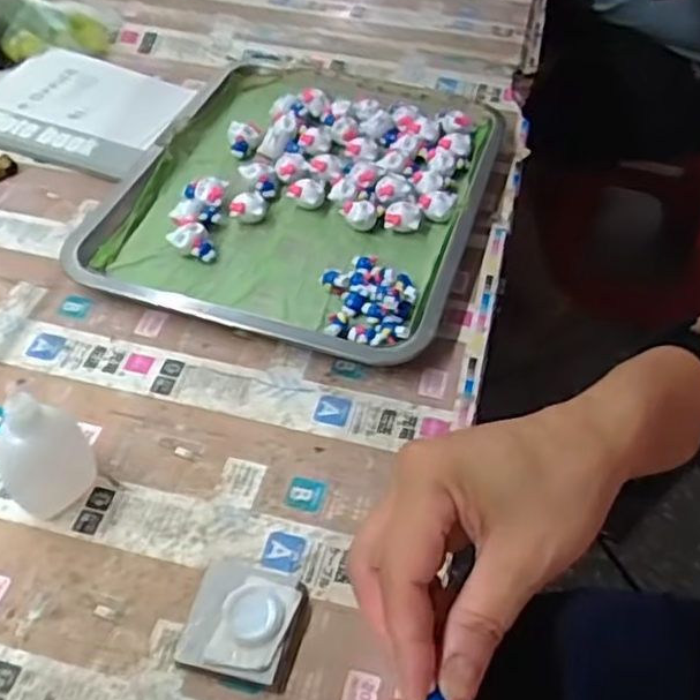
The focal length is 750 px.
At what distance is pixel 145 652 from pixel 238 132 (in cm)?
39.5

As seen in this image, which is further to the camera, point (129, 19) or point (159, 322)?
point (129, 19)

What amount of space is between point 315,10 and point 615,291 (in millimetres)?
817

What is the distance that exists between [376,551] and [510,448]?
0.217 ft

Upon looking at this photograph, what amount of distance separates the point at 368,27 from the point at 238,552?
504 mm

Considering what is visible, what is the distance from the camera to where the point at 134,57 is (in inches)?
27.77

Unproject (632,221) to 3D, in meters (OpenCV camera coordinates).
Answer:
(0.484, -0.219, 1.276)

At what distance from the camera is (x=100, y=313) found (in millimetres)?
507

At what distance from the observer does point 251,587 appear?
1.221 feet

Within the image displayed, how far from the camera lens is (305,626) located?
37.3 centimetres

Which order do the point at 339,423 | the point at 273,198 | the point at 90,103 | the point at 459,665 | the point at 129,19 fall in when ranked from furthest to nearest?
the point at 129,19, the point at 90,103, the point at 273,198, the point at 339,423, the point at 459,665

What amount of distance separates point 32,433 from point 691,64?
85.8cm

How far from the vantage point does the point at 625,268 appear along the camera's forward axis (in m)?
1.303

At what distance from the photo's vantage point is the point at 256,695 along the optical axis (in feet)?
1.160

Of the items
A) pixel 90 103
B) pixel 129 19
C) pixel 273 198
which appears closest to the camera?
pixel 273 198

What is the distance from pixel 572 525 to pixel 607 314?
1.110 m

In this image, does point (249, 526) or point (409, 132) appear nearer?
point (249, 526)

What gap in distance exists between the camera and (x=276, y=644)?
1.172 feet

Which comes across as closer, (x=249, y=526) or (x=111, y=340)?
(x=249, y=526)

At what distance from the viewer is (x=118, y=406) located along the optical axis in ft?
1.510

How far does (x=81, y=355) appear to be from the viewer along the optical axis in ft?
1.589

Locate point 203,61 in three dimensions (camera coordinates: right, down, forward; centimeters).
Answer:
(-13.7, -27.0, 69.8)

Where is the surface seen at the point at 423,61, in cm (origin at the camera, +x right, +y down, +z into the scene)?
(6.6, -25.7, 66.3)
